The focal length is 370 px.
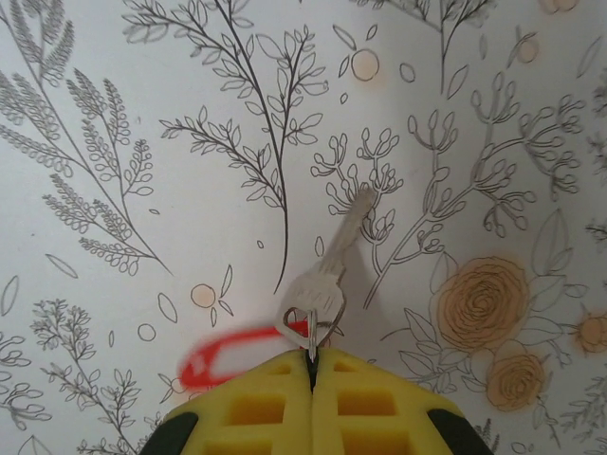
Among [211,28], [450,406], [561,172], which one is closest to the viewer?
[450,406]

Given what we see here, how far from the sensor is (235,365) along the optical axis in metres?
0.130

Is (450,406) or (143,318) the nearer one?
(450,406)

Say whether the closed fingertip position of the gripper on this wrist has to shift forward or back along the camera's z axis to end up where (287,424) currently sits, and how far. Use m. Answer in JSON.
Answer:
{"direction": "back", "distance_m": 0.034}

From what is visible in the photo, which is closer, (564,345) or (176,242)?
(176,242)

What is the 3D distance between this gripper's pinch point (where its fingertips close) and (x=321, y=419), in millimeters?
33

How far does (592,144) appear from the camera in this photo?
0.429ft

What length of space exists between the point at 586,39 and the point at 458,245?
0.260 ft

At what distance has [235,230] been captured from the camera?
11.9 cm

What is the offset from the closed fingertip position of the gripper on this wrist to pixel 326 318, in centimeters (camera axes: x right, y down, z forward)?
(0.6, -0.5, 3.1)

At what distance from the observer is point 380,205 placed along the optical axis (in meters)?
0.124

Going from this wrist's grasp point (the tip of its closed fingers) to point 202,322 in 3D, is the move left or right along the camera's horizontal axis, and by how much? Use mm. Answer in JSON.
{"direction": "left", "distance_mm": 36}

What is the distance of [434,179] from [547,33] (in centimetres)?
5.9

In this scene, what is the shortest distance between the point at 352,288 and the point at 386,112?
2.36 inches

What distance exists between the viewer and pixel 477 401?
0.495 feet

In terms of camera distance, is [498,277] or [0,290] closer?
[0,290]

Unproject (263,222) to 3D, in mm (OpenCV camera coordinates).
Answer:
(-14, -2, 120)

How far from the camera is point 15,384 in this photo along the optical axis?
120mm

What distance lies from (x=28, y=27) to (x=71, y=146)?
0.031m

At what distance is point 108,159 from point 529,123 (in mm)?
137

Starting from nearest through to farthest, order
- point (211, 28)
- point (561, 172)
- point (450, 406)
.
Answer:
point (450, 406), point (211, 28), point (561, 172)

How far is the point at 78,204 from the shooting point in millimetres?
110

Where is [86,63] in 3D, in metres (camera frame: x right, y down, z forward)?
(-0.061, -0.045, 0.101)

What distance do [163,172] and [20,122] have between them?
4.0 cm

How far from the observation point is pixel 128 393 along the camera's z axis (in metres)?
0.127

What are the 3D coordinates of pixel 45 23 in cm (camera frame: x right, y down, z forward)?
(-7.0, -5.4, 9.8)

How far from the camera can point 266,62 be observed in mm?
108
